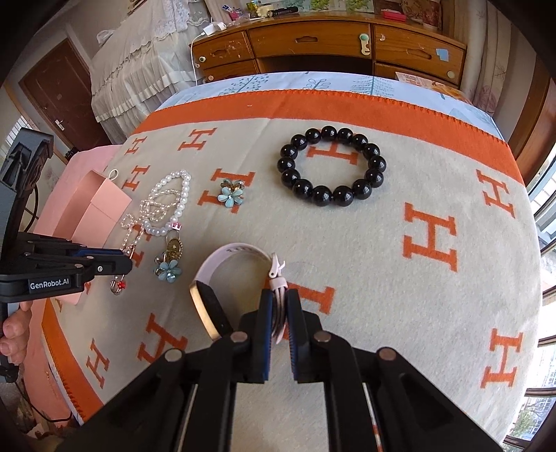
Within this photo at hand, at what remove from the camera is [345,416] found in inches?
1.48

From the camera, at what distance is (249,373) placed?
0.060m

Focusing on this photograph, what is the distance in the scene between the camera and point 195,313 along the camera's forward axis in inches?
5.48

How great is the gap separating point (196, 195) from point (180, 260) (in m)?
0.066

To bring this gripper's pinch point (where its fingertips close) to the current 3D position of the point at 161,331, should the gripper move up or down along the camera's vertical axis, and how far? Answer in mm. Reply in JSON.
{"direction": "down", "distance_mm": 35}

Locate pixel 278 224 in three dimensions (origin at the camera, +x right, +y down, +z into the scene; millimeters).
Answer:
(0, -11, 155)

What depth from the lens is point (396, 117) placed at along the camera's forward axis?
0.181m

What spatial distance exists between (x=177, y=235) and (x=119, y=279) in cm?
8.5

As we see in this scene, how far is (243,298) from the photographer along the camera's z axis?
0.137 m

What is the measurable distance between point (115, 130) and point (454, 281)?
2.408 metres

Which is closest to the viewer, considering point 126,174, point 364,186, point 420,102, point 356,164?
point 364,186

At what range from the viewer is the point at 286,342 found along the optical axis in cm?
11.9

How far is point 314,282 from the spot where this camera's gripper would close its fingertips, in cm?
2.4

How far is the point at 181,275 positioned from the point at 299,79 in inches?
12.51

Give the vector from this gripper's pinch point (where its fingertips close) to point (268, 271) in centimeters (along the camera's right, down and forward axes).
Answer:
(-0.8, -1.5, 1.2)

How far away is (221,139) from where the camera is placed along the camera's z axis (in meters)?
0.222

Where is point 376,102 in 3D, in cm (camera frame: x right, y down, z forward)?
(11.8, -16.5, 19.8)

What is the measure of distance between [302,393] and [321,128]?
22.6cm

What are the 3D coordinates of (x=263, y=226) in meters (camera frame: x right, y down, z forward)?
(-0.011, -0.009, 0.157)

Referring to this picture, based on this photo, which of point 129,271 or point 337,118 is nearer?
point 129,271

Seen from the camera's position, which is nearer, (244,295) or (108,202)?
(244,295)

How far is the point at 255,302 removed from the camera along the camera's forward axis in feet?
0.438

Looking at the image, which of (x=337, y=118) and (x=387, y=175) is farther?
(x=337, y=118)

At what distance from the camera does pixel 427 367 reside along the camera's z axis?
0.292 feet

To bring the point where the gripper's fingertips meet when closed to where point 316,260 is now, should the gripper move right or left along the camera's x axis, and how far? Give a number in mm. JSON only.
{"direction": "right", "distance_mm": 23}

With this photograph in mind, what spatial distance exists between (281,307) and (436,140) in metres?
0.219

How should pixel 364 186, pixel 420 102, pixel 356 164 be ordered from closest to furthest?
1. pixel 364 186
2. pixel 356 164
3. pixel 420 102
